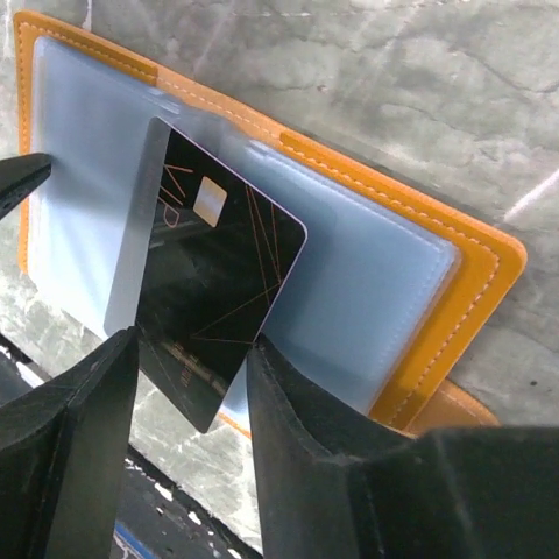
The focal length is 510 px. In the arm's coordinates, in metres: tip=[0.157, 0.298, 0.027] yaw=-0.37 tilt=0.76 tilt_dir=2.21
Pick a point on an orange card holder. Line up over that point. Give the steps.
Orange card holder: pixel (469, 297)
Going straight down, the gripper lands at: (195, 336)
Offset right in the picture ≈ 0.066 m
Offset up in the picture ≈ 0.032 m
Picture right, in the arm's axes = (cos(yaw), sin(yaw)) = (cos(-0.37), sin(-0.37)) = (0.932, -0.362)
Picture up, in the arm's axes = (-sin(yaw), cos(yaw)) = (0.362, 0.932)
Move = offset right × picture right + offset up × picture up = 0.066 × (0.932, -0.362) + 0.032 × (0.362, 0.932) = (0.073, 0.006) m
Target = tip + move = (0.157, 0.298) + (0.073, 0.006) = (0.230, 0.304) m
Length of the move = √(0.073² + 0.006²) = 0.073 m
Lined up to begin with (within 0.02 m)? 0.073 ≥ 0.02, so no
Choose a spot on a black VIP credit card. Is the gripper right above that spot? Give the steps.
Black VIP credit card: pixel (219, 256)
Going straight down, the gripper lands at: (195, 336)
Offset right in the picture ≈ 0.007 m
Offset up in the picture ≈ 0.029 m
Picture right, in the arm's axes = (cos(yaw), sin(yaw)) = (cos(-0.37), sin(-0.37)) = (0.932, -0.362)
Picture up, in the arm's axes = (-sin(yaw), cos(yaw)) = (0.362, 0.932)
Move = offset right × picture right + offset up × picture up = 0.007 × (0.932, -0.362) + 0.029 × (0.362, 0.932) = (0.017, 0.024) m
Target = tip + move = (0.157, 0.298) + (0.017, 0.024) = (0.174, 0.322) m
Length of the move = √(0.017² + 0.024²) = 0.029 m
Lined up (within 0.02 m)? 0.029 ≥ 0.02, so no
